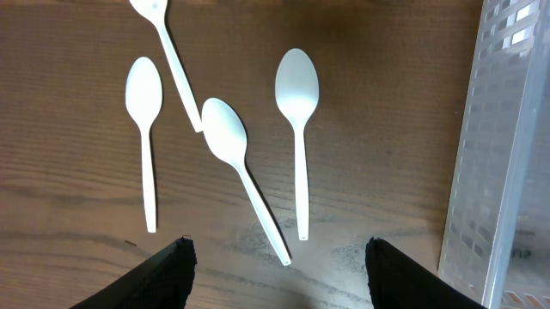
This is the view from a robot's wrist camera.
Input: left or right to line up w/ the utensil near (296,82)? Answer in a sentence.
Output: To bring the tool in line with the utensil near (296,82), nudge it right.
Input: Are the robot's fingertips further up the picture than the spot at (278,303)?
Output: Yes.
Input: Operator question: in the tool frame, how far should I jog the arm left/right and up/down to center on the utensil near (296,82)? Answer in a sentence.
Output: In gripper coordinates, pointing the fingers straight at the utensil near (296,82) calls for a shift of 2 centimetres to the right and 2 centimetres up.
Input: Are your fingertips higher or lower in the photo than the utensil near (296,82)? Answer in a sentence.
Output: The fingertips are lower in the photo.
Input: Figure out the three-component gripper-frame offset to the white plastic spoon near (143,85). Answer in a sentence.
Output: To bring the fingertips to the white plastic spoon near (143,85), the gripper must move 12 centimetres to the left, 2 centimetres up and 19 centimetres forward.
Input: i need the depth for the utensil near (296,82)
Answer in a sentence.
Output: From where the picture was taken, the utensil near (296,82) is about 24 centimetres away.
